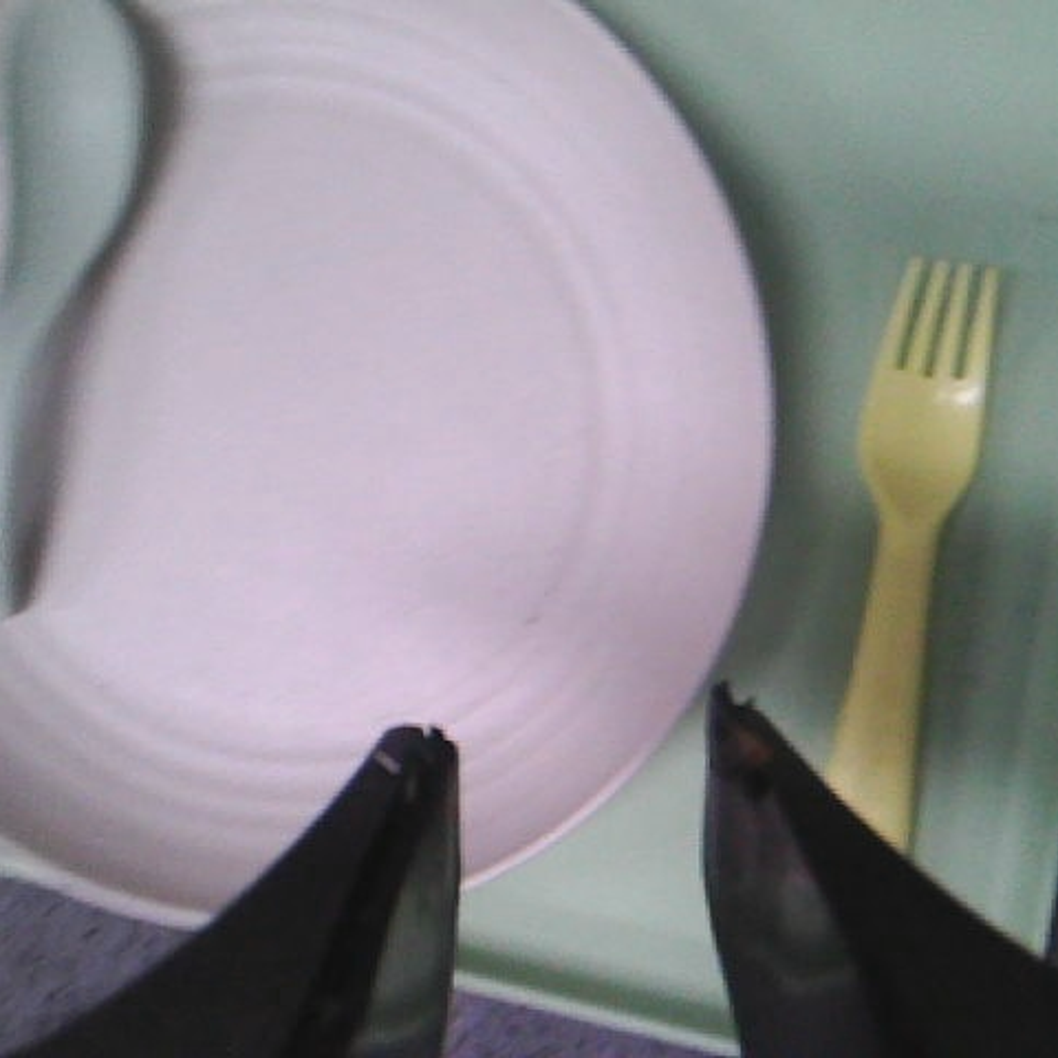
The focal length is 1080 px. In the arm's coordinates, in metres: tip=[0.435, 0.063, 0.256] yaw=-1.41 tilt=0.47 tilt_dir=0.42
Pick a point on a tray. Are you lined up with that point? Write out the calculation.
Tray: pixel (878, 133)
Going straight down, the gripper lands at: (649, 704)
Offset right in the picture ≈ 0.054 m
Offset up in the picture ≈ 0.129 m
Picture right, in the arm's axes = (cos(yaw), sin(yaw)) = (cos(-1.41), sin(-1.41)) = (0.160, -0.987)
Picture up, in the arm's axes = (-sin(yaw), cos(yaw)) = (0.987, 0.160)
Move = offset right × picture right + offset up × picture up = 0.054 × (0.160, -0.987) + 0.129 × (0.987, 0.160) = (0.136, -0.033) m
Target = tip + move = (0.435, 0.063) + (0.136, -0.033) = (0.571, 0.030) m
Length of the move = √(0.136² + (-0.033)²) = 0.140 m
Lined up (within 0.02 m)? 0.140 ≥ 0.02, so no
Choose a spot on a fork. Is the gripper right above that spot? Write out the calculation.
Fork: pixel (922, 419)
Going straight down, the gripper lands at: (649, 704)
Offset right in the picture ≈ 0.062 m
Offset up in the picture ≈ 0.062 m
Picture right, in the arm's axes = (cos(yaw), sin(yaw)) = (cos(-1.41), sin(-1.41)) = (0.160, -0.987)
Picture up, in the arm's axes = (-sin(yaw), cos(yaw)) = (0.987, 0.160)
Move = offset right × picture right + offset up × picture up = 0.062 × (0.160, -0.987) + 0.062 × (0.987, 0.160) = (0.071, -0.051) m
Target = tip + move = (0.435, 0.063) + (0.071, -0.051) = (0.506, 0.012) m
Length of the move = √(0.071² + (-0.051)²) = 0.087 m
Lined up (within 0.02 m)? 0.087 ≥ 0.02, so no
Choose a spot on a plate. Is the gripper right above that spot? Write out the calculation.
Plate: pixel (413, 441)
Going straight down, the gripper lands at: (649, 704)
Offset right in the picture ≈ -0.057 m
Offset up in the picture ≈ 0.061 m
Picture right, in the arm's axes = (cos(yaw), sin(yaw)) = (cos(-1.41), sin(-1.41)) = (0.160, -0.987)
Picture up, in the arm's axes = (-sin(yaw), cos(yaw)) = (0.987, 0.160)
Move = offset right × picture right + offset up × picture up = -0.057 × (0.160, -0.987) + 0.061 × (0.987, 0.160) = (0.051, 0.066) m
Target = tip + move = (0.435, 0.063) + (0.051, 0.066) = (0.486, 0.129) m
Length of the move = √(0.051² + 0.066²) = 0.083 m
Lined up (within 0.02 m)? 0.083 ≥ 0.02, so no
